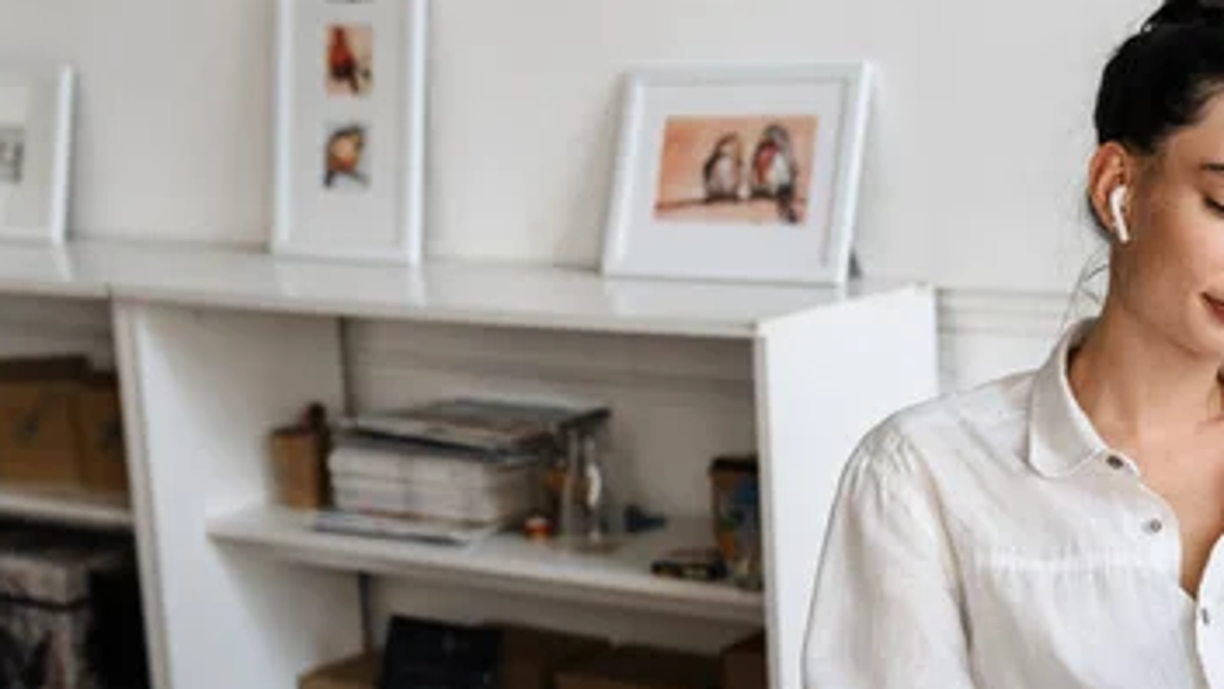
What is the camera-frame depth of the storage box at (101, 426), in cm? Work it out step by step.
Edge pixels: (92, 371), (107, 495)
True size parallel to the image plane ~ 22.1 cm
Size in pixels = sqrt((107 - 92)**2 + (495 - 371)**2) = 125 px
Focal length ~ 2170 px
Distance from the camera = focal length * true size / size in pixels = 2170 * 22.1 / 125 = 383.7 cm
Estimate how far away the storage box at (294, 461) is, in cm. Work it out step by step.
Edge pixels: (295, 423), (295, 511)
True size parallel to the image plane ~ 15.0 cm
Size in pixels = 511 - 423 = 88 px
Distance from the camera = focal length * true size / size in pixels = 2170 * 15.0 / 88 = 369.9 cm
